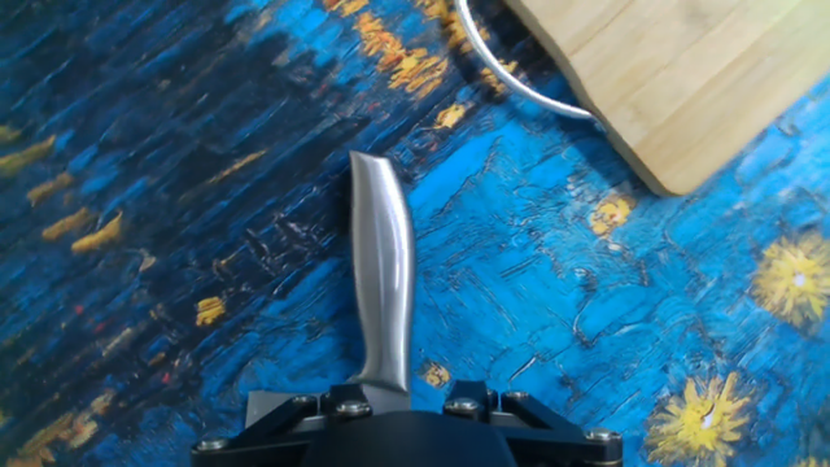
Q: Checking: how far is the handle from my camera right now (centimetres)?
A: ~28.4 cm
Q: Please check if the handle's width goes beyond 6 cm.
A: nope
Q: How much does the handle measure along its longest side (centimetres)?
A: ~11.1 cm
